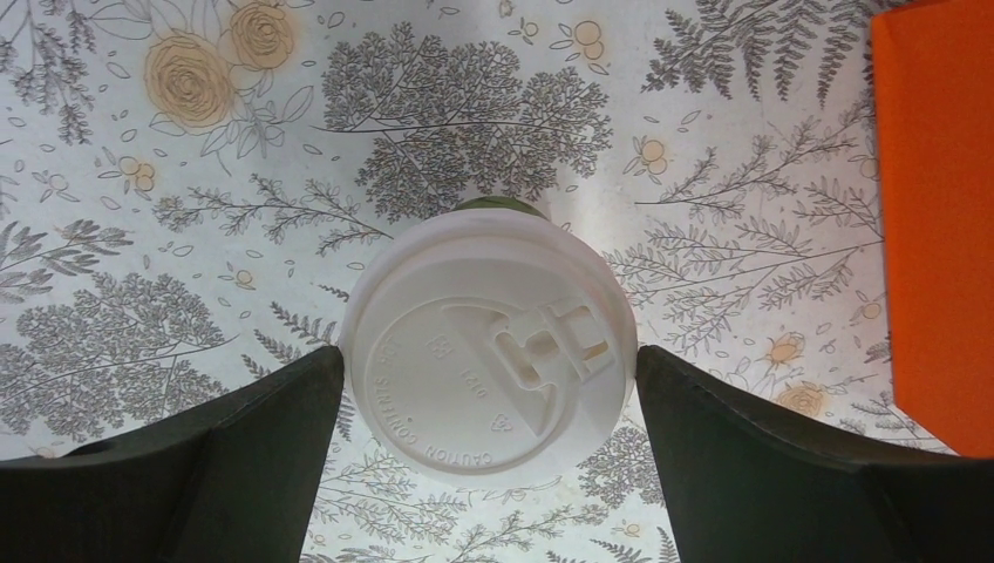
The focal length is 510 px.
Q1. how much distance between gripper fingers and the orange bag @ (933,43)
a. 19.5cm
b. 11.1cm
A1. a. 19.5cm

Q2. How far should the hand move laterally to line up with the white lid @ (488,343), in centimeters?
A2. Left: 0.1cm.

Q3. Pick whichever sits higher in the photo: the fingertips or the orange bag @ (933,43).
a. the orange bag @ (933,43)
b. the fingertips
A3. a. the orange bag @ (933,43)

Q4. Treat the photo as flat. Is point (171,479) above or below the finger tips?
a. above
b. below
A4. b. below

